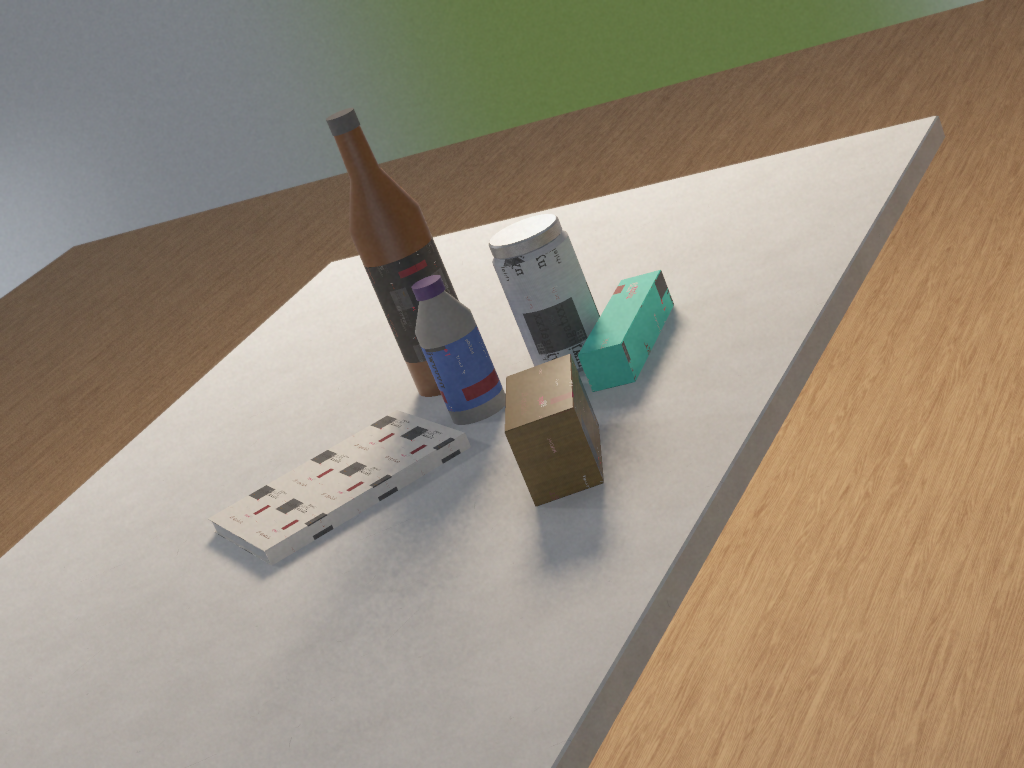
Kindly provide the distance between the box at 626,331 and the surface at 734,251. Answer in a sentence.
Measured point to point, the box at 626,331 and the surface at 734,251 are 0.28 meters apart.
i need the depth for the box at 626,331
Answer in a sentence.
The box at 626,331 appears at a camera distance of 1.81 meters.
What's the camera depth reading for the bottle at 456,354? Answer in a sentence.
The camera sees the bottle at 456,354 at a depth of 1.84 meters.
